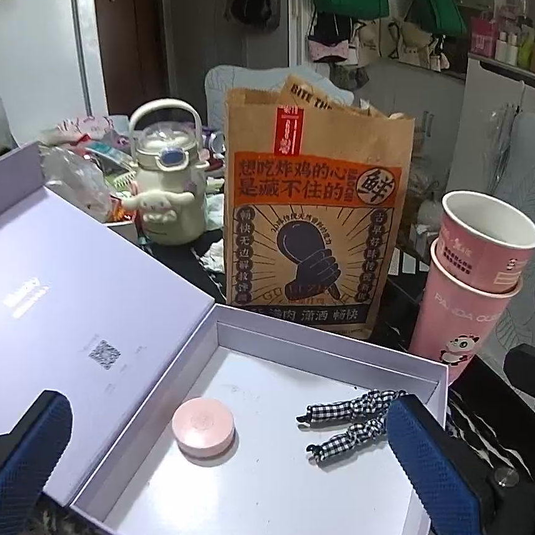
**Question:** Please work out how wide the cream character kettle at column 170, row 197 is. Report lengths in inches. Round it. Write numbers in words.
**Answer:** Three inches.

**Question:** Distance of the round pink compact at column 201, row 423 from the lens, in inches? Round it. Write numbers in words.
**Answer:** Twelve inches.

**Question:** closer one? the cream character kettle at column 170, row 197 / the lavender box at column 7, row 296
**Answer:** The lavender box.

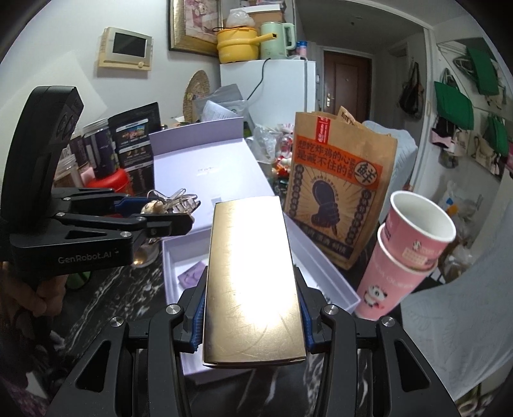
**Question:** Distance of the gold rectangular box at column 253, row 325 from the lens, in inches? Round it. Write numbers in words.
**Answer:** Three inches.

